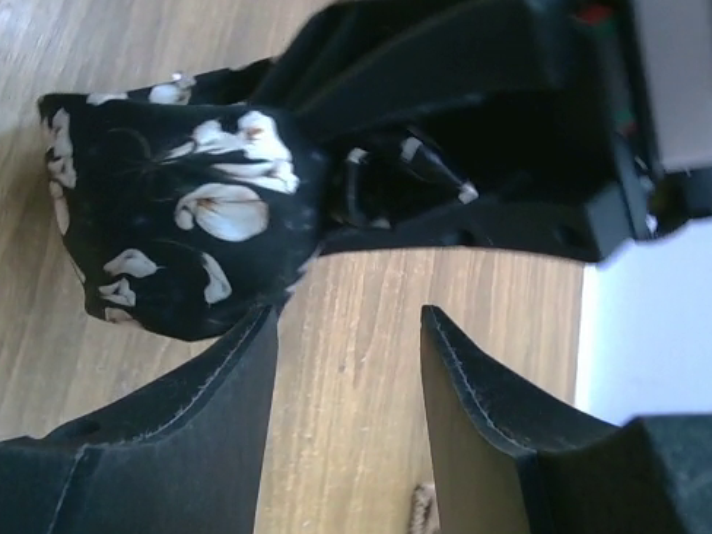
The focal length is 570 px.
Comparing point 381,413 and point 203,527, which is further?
point 381,413

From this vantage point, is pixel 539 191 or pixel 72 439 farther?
pixel 539 191

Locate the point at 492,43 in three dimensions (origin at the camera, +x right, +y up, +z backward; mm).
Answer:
(29, 48, -120)

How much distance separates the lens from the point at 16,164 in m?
0.218

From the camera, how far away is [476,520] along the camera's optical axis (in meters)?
0.075

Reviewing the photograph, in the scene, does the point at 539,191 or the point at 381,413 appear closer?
the point at 539,191

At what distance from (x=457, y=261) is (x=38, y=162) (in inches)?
12.40

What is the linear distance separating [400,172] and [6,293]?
0.158m

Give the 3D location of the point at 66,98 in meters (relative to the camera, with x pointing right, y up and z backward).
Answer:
(-0.079, 0.046, -0.155)

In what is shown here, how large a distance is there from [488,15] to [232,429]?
3.79 inches

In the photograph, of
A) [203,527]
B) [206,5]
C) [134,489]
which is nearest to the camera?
[134,489]

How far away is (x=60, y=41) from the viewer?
0.754 feet

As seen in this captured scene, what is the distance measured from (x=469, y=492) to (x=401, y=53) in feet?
0.322

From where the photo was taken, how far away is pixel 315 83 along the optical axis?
0.166 metres

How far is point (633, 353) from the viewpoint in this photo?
65.9 centimetres

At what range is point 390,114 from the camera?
14.5 cm

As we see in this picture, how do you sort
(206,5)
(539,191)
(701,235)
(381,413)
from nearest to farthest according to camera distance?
1. (539,191)
2. (206,5)
3. (381,413)
4. (701,235)

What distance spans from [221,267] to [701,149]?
11.7 centimetres

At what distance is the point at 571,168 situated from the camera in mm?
146

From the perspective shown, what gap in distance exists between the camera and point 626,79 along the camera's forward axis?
0.127 meters

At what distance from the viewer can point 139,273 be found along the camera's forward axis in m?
0.145

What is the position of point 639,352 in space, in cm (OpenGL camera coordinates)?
(32.8, -9.8, -65.5)

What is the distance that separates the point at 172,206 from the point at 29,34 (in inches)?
5.46
